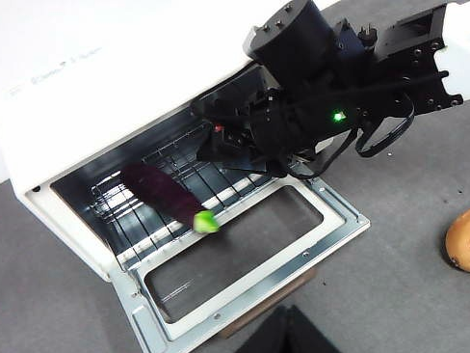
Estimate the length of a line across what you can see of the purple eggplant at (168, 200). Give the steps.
Actual span ≈ 4.2 cm
Edges: (161, 212), (180, 184)
Apparent span = √((180 − 161)² + (212 − 184)²) = 34 px
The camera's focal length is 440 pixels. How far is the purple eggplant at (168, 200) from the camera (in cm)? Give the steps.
Depth = focal length × actual span / apparent span = 440 × 4.2 / 34 = 54.4 cm
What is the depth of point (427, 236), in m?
0.536
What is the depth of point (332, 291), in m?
0.519
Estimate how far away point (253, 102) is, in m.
0.435
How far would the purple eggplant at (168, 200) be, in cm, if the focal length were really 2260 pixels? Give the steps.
Depth = focal length × actual span / apparent span = 2260 × 4.2 / 34 = 279.2 cm
